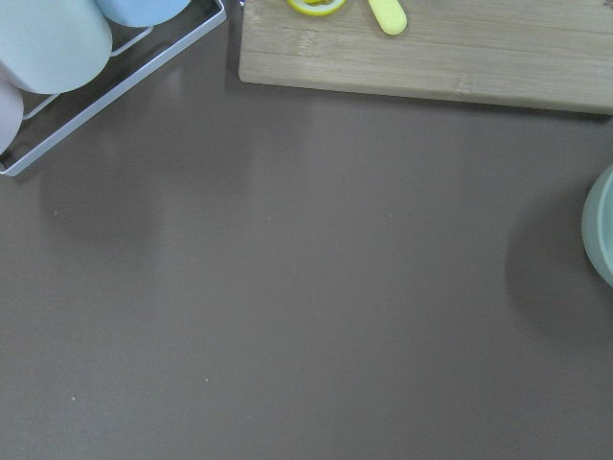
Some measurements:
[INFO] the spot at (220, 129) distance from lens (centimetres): 37.4
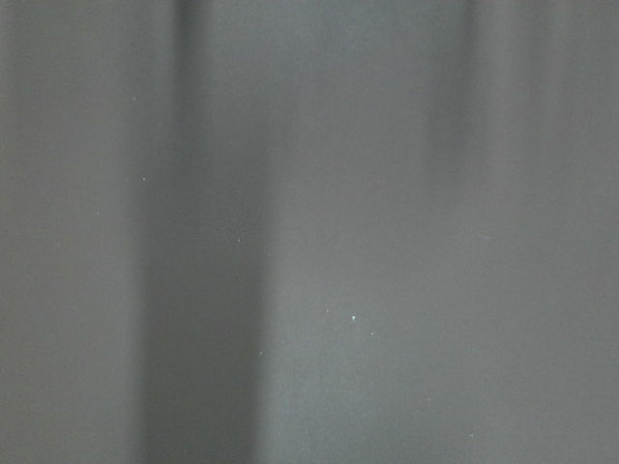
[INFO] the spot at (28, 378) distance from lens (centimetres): 34.2
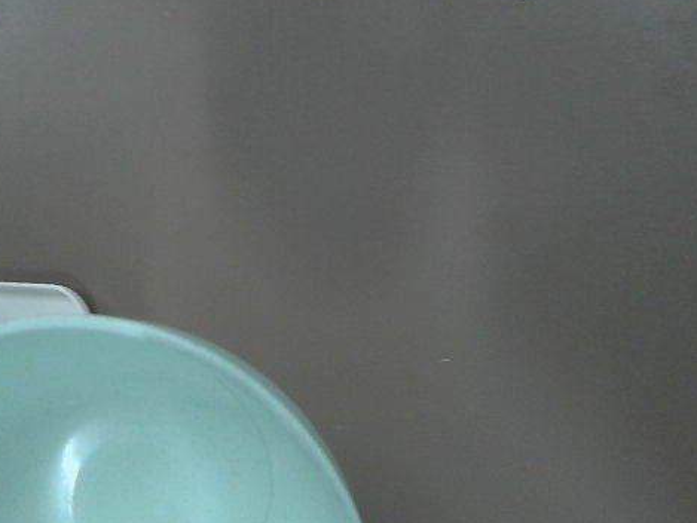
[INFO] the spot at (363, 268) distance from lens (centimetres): 39.1
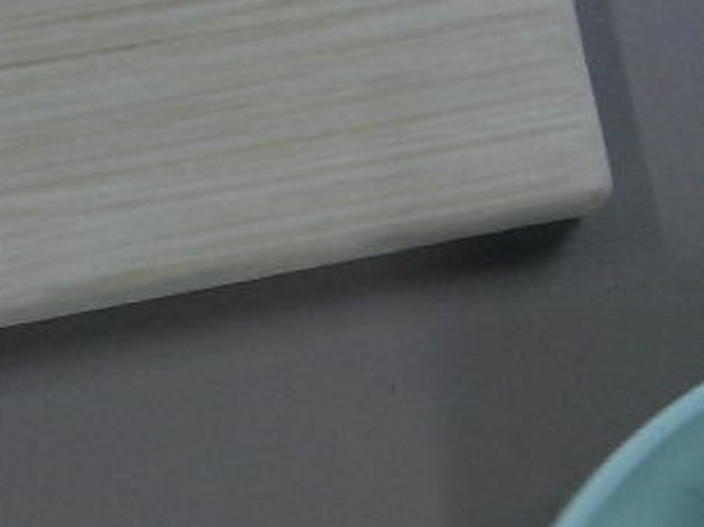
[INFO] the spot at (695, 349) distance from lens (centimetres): 20.0
